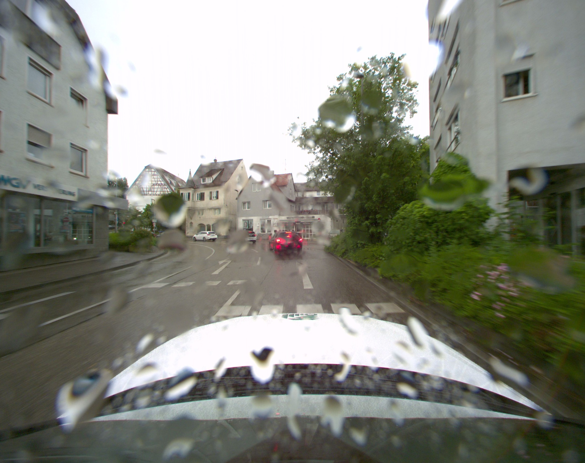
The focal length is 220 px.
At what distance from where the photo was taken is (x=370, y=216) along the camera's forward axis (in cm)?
821

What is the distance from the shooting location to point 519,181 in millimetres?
8211

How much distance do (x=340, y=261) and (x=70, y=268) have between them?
12.0 meters

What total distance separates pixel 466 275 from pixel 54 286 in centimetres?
1100

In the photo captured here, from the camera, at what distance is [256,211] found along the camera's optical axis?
117ft

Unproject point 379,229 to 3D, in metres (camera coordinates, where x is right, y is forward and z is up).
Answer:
(2.98, 7.87, 0.02)

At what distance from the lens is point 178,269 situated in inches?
376

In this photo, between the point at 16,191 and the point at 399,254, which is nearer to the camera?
the point at 399,254

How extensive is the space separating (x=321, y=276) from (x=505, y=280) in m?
4.87

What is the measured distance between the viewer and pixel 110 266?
1016 centimetres

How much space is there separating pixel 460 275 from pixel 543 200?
8108 mm

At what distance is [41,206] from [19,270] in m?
2.63

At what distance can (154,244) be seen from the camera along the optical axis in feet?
60.5

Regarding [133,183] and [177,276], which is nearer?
[177,276]

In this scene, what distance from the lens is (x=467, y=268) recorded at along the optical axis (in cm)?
338

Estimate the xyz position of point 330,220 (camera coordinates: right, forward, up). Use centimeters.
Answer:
(591, 3827, 162)

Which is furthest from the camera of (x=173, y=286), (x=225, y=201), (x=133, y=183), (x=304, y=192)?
(x=133, y=183)

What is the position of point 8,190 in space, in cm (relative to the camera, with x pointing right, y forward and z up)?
(-1041, 790, 141)

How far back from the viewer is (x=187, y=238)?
136 feet

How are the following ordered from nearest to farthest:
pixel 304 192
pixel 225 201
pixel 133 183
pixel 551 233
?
pixel 551 233 < pixel 225 201 < pixel 304 192 < pixel 133 183

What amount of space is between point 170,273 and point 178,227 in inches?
2314

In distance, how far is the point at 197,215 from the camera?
134 feet

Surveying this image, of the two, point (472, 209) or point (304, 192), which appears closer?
point (472, 209)
